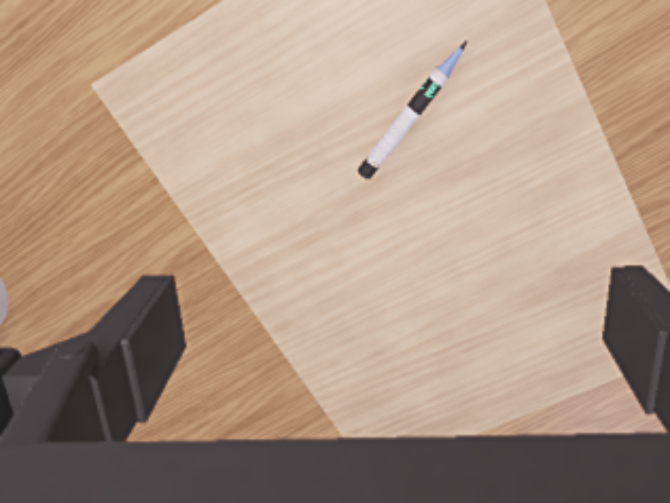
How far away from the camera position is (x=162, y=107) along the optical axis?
1.438ft

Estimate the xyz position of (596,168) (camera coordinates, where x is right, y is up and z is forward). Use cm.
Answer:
(18.8, 6.0, 41.5)

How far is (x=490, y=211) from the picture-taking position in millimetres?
439

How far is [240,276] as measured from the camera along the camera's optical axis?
0.489m

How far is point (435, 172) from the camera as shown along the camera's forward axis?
43.2 centimetres

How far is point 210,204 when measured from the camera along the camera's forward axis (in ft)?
1.528

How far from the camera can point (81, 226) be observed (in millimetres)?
488

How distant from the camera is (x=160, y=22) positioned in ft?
1.356

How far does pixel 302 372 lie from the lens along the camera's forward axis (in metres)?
0.521
